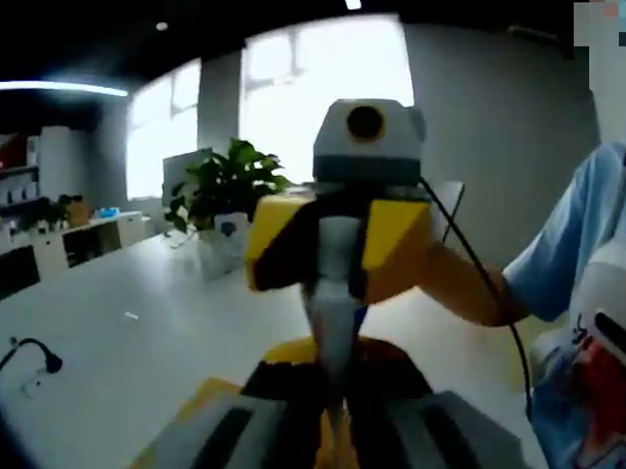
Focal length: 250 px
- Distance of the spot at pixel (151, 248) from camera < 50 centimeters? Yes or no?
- no
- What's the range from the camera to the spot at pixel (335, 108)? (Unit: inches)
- 6.2 inches
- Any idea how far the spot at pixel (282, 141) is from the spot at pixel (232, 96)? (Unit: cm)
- 83.3 centimeters
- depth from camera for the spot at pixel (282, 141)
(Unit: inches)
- 92.6 inches
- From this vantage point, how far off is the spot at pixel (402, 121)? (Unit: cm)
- 15.0 centimeters
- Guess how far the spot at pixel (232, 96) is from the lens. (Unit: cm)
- 233.6 centimeters
